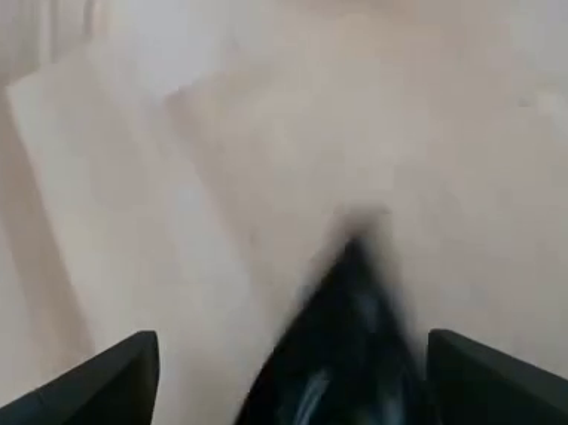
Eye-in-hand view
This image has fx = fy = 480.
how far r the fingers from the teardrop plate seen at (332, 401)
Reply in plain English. Distance from the fingertips to the teardrop plate seen at (332, 401): 1.7 cm.
